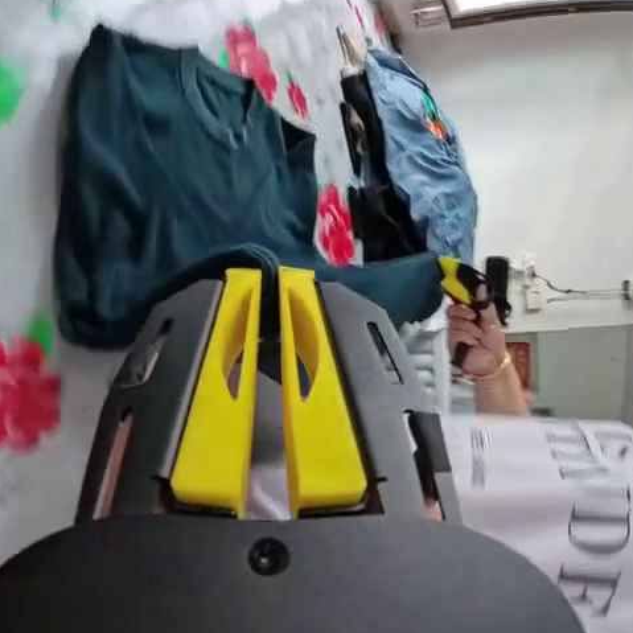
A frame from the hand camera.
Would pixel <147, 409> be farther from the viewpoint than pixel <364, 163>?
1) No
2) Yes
1
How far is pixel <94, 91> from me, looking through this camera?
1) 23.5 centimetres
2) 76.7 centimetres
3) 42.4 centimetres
1
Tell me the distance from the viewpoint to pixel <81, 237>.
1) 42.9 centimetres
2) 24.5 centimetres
2
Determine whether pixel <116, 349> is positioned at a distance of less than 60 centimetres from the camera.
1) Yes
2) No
1
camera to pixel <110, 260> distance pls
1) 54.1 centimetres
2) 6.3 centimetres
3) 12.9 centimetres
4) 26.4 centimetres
4
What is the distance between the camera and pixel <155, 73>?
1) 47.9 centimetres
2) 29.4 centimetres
2
